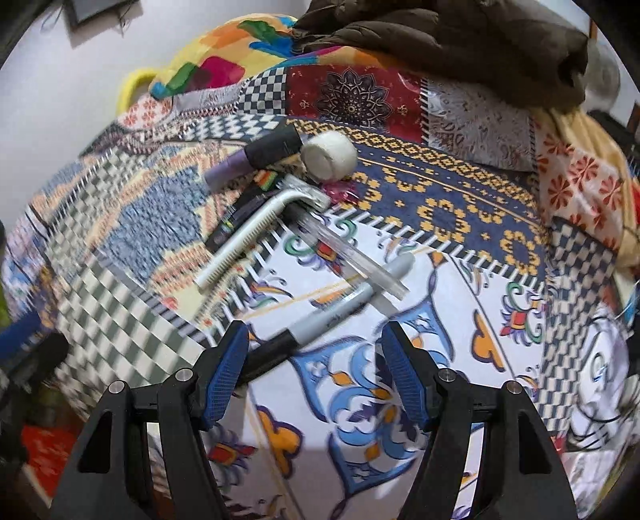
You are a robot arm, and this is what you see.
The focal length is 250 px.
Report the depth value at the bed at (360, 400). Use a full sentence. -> From the lens, the bed at (360, 400) is about 10.9 centimetres away.
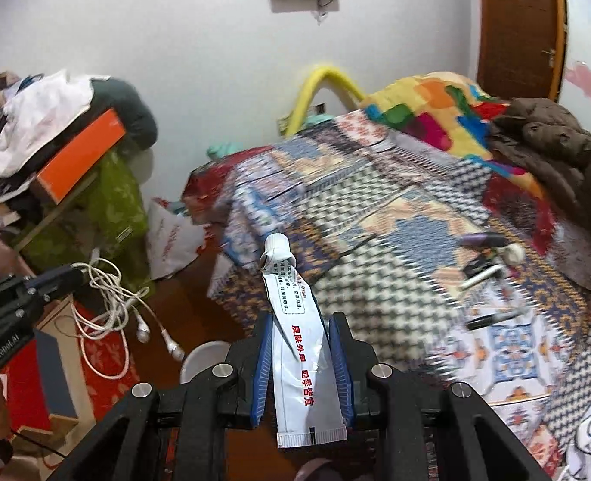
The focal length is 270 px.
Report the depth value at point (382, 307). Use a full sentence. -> From the lens, point (382, 307) is about 34.0 centimetres away.
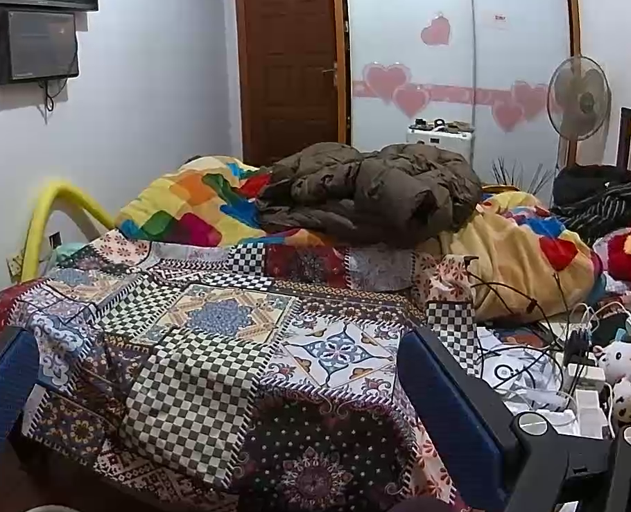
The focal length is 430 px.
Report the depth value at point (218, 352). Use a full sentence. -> From the lens, point (218, 352) is about 68.4 centimetres away.
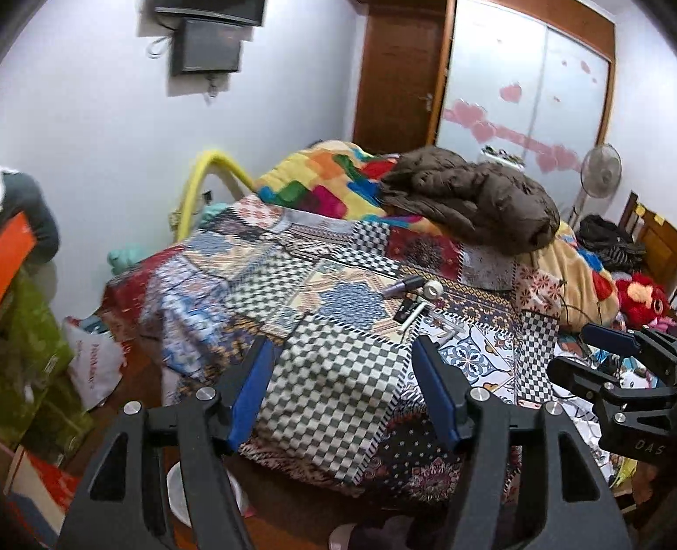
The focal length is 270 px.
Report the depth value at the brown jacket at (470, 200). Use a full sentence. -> From the lens, the brown jacket at (470, 200) is about 62.0 centimetres away.
